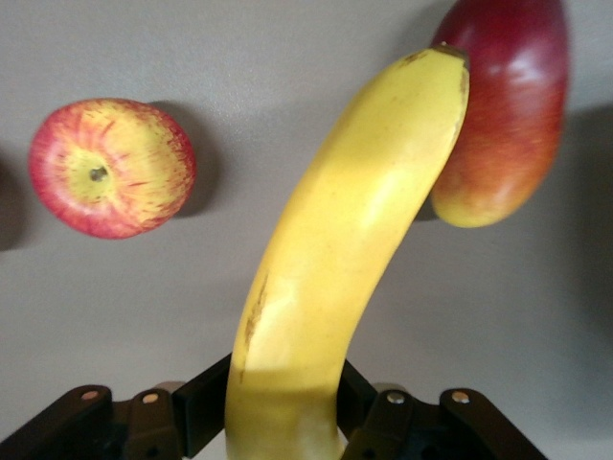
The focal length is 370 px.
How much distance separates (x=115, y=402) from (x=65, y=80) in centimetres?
20.2

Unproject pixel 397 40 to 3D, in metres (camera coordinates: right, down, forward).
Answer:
(0.049, -0.109, 0.208)

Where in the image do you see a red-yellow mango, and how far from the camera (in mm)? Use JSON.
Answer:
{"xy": [503, 116], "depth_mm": 166}

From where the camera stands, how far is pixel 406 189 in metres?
0.105

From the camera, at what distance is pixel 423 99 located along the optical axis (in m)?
0.102

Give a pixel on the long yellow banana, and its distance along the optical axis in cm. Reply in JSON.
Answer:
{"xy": [335, 260], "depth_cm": 10.6}

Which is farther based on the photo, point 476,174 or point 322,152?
point 476,174

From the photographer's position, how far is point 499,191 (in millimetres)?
183

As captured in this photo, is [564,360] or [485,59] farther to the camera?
[564,360]

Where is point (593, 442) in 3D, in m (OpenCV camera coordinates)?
(0.221, 0.162, 0.289)

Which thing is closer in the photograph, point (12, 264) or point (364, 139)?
point (364, 139)

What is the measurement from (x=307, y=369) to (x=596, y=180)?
0.225 m

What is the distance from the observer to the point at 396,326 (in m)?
0.264

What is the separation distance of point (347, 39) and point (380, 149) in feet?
0.448

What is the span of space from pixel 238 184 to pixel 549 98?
0.557 ft

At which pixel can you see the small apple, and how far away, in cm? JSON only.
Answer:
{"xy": [110, 168], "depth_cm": 17.1}

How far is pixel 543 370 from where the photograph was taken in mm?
271

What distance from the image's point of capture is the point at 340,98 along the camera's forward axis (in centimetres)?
21.7

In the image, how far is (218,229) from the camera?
244 mm

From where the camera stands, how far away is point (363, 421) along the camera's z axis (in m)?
0.109
